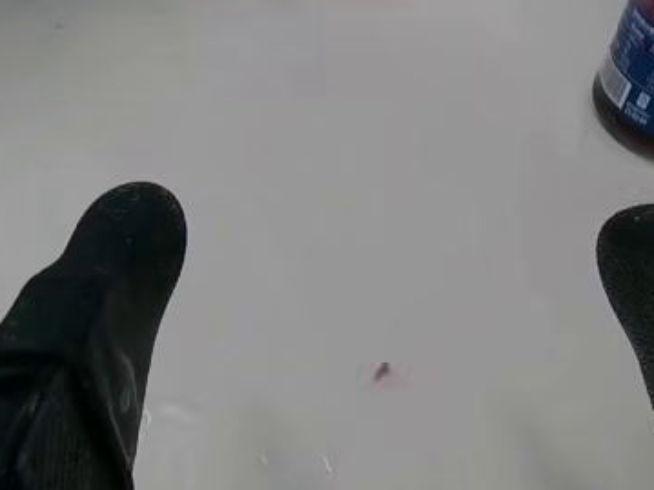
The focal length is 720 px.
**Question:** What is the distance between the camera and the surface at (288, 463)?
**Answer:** The distance between the lens and the surface at (288, 463) is 197 mm.

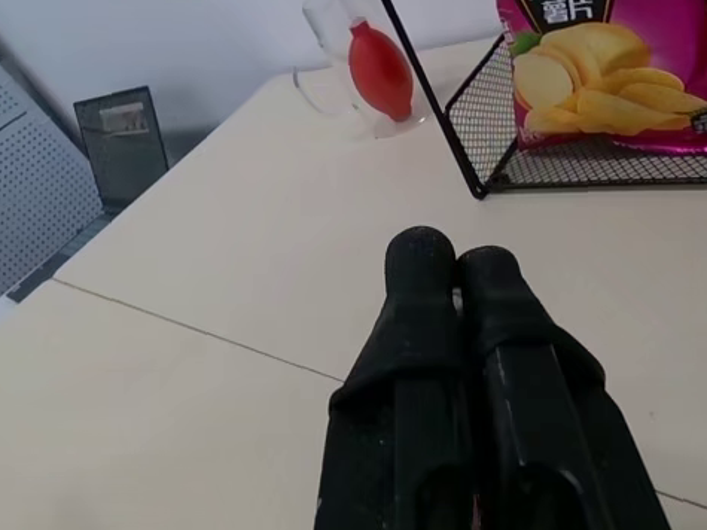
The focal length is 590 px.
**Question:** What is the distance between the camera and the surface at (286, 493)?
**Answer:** The distance between the lens and the surface at (286, 493) is 275 mm.

